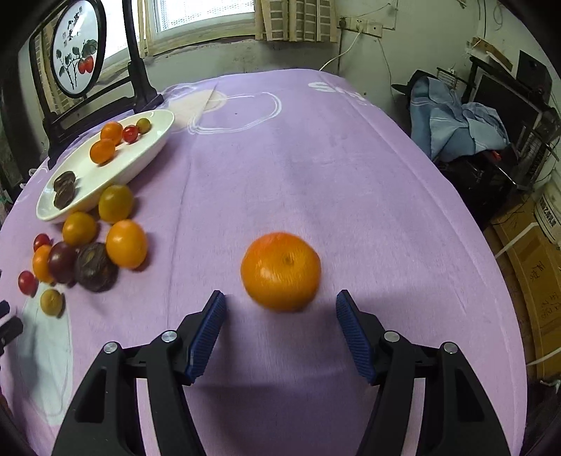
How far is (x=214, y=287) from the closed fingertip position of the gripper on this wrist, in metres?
0.044

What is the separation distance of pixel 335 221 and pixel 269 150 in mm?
109

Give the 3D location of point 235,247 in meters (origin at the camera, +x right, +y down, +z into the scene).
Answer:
(-0.032, 0.006, 0.146)

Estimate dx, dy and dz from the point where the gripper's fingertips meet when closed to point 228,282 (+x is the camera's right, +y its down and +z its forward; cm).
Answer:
(-3.5, -0.9, 0.3)

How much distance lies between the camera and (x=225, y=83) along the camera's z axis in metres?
0.371

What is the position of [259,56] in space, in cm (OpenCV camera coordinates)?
(-10.0, -84.0, 72.8)

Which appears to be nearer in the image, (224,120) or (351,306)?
(351,306)

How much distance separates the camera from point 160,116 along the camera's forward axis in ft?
0.868

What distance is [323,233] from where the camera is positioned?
14.9 cm

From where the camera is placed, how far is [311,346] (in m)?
0.106

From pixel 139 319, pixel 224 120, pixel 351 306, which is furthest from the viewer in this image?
pixel 224 120

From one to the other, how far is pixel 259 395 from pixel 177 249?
114mm

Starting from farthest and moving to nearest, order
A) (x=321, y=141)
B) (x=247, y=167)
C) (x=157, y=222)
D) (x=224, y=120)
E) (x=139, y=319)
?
(x=224, y=120) → (x=321, y=141) → (x=247, y=167) → (x=157, y=222) → (x=139, y=319)

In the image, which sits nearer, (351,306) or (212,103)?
(351,306)

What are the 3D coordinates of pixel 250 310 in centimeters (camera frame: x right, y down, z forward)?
(-1.8, 4.2, 12.0)

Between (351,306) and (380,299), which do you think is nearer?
(351,306)

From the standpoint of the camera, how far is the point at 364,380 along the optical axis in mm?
92

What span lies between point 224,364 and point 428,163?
0.285 m

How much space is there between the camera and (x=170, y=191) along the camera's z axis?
0.186 metres

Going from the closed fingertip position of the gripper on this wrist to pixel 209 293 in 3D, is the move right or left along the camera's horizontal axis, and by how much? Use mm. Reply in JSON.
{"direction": "left", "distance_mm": 47}

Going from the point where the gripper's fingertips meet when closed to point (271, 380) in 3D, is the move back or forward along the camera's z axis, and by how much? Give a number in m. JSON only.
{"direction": "back", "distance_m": 0.033}

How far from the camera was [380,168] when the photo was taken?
7.61 inches

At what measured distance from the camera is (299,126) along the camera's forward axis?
239 millimetres

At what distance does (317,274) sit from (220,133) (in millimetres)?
219

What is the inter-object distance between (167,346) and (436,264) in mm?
172

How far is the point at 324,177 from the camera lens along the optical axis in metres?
0.183

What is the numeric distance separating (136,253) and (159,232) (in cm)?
3.5
